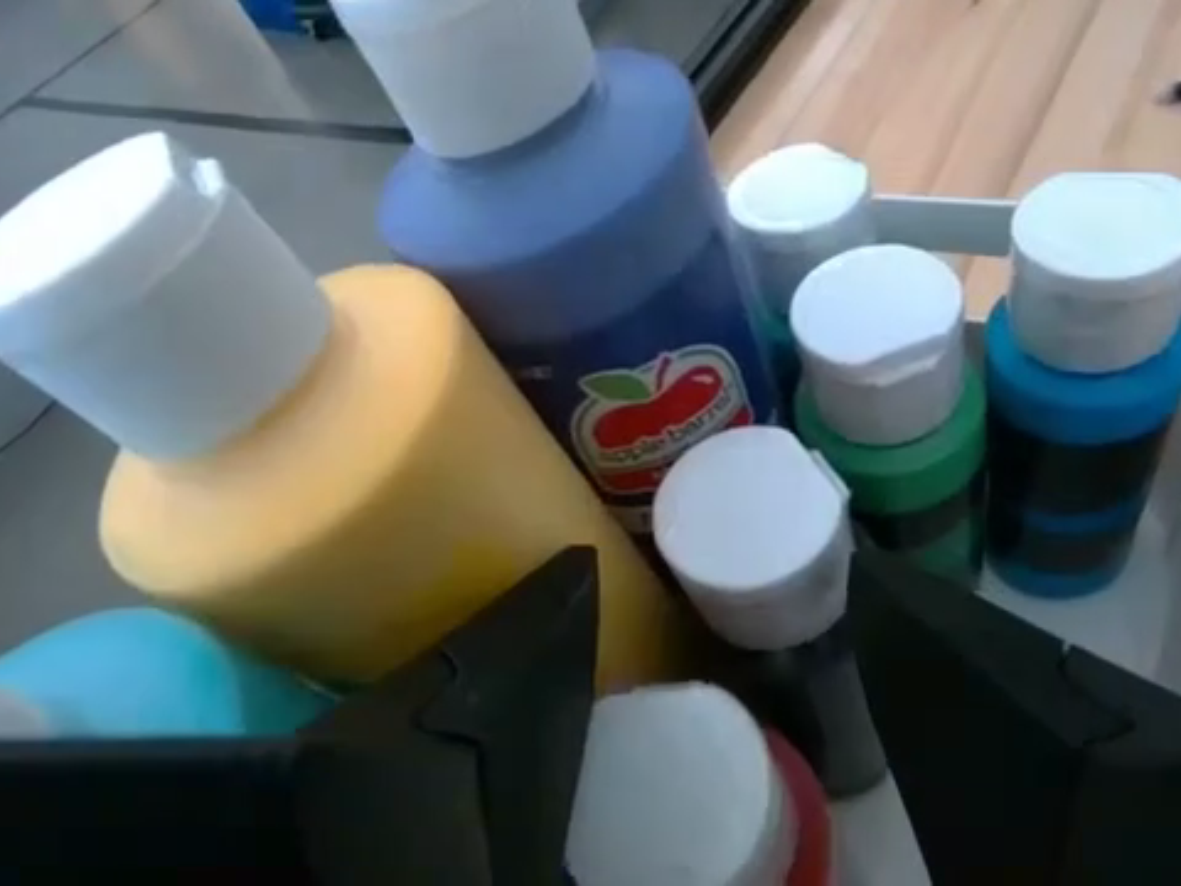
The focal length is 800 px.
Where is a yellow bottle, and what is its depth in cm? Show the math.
Pixel: (345, 490)
Endpoints: (141, 587), (479, 340)
Size in the image = sqrt((479 - 141)^2 + (587 - 340)^2) = 419 px
Actual size: about 4.3 cm
Depth = focal length * actual size / size in the image = 800 * 4.3 / 419 = 8.2 cm
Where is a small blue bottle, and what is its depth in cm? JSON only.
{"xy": [554, 205], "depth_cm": 10.1}
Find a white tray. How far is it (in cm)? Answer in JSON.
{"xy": [1167, 623], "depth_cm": 17.8}
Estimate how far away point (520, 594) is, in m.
0.089
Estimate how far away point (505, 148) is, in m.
0.101
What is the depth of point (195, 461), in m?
0.079
